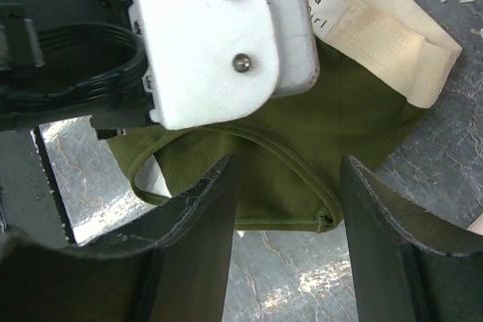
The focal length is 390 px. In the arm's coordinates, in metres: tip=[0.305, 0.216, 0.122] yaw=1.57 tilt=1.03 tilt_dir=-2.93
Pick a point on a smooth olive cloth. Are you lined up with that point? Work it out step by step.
Smooth olive cloth: pixel (290, 146)
Going straight down, the gripper lands at: (347, 164)
Gap right in the image ~ -0.037 m
Gap up in the image ~ 0.012 m
Image right, in the arm's axes = (cos(yaw), sin(yaw)) = (cos(1.57), sin(1.57)) = (0.001, 1.000)
Image up, in the arm's axes = (-sin(yaw), cos(yaw)) = (-1.000, 0.001)
Move = gap right * image right + gap up * image up = -0.037 * (0.001, 1.000) + 0.012 * (-1.000, 0.001) = (-0.012, -0.037) m
Goal = tip + move = (0.305, 0.216) + (-0.012, -0.037) = (0.293, 0.179) m
Length of the move = sqrt((-0.012)**2 + (-0.037)**2) = 0.039 m
Lined up (within 0.02 m)? 0.039 >= 0.02, so no
